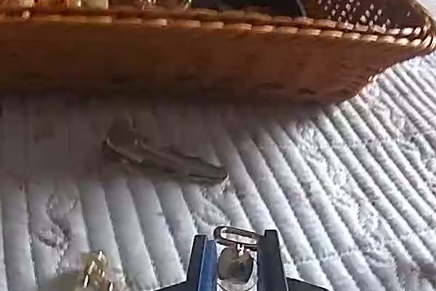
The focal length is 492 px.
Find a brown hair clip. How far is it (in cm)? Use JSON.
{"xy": [164, 156], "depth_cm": 21.4}
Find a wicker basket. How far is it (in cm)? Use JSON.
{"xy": [160, 65], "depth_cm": 22.8}
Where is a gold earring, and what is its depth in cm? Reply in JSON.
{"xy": [238, 260], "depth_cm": 12.7}
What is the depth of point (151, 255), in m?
0.182
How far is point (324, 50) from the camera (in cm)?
22.5
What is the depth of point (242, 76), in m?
0.244
